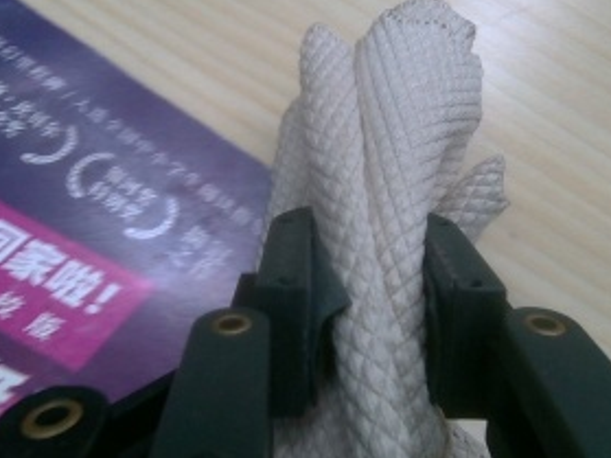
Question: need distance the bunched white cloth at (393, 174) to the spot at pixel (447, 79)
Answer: approx. 2.7 cm

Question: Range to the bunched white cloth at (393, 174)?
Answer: approx. 8.6 cm

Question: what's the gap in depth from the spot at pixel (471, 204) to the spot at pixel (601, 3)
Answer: approx. 9.0 cm

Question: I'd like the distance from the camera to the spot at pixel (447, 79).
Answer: approx. 9.7 cm

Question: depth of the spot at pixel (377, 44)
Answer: approx. 9.8 cm

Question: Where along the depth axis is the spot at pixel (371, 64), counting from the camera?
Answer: approx. 9.6 cm

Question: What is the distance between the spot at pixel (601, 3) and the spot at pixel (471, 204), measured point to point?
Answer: approx. 15.4 cm

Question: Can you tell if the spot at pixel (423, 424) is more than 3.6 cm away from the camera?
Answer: yes

